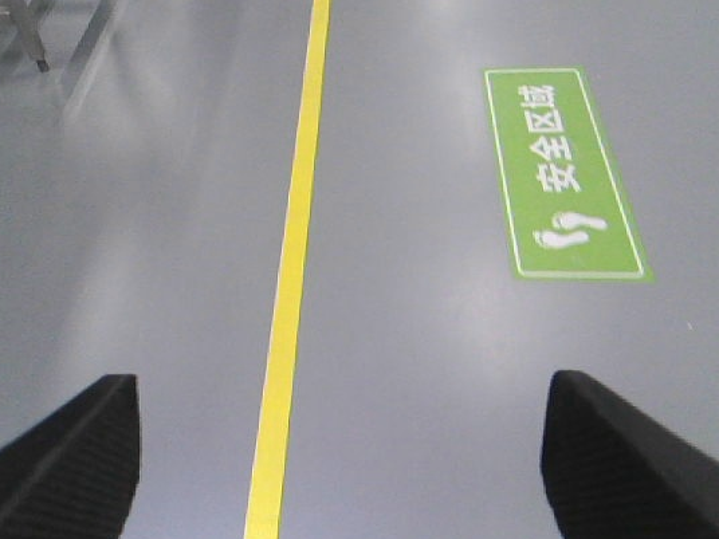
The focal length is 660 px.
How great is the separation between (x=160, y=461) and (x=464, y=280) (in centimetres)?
70.8

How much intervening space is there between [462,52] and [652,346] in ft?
3.55

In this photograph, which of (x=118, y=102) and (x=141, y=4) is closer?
(x=118, y=102)

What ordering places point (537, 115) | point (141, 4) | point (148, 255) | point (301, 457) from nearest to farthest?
point (301, 457) → point (148, 255) → point (537, 115) → point (141, 4)

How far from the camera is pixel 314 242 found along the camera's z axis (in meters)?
1.51

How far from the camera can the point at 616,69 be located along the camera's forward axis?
6.347 feet

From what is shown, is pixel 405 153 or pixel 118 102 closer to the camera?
pixel 405 153

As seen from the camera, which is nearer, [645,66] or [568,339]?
[568,339]

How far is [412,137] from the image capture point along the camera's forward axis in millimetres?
1746

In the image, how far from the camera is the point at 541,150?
5.602 ft

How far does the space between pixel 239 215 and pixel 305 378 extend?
0.48m

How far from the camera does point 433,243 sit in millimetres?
1504

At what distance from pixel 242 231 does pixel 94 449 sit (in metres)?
1.46

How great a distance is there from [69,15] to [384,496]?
6.229 feet

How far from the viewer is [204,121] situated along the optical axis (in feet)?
5.92

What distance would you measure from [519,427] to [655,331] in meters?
0.36

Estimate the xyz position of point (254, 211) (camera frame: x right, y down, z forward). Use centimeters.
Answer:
(-25.2, -14.0, 157.4)

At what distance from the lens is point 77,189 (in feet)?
5.34

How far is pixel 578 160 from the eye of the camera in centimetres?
168.4

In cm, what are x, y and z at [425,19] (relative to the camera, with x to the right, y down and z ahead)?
(21.3, -80.5, 212.5)

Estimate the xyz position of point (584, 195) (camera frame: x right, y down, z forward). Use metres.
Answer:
(0.537, -0.179, 1.603)

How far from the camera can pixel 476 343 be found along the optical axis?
1.33m

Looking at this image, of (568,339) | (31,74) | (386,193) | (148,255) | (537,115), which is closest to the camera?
(568,339)
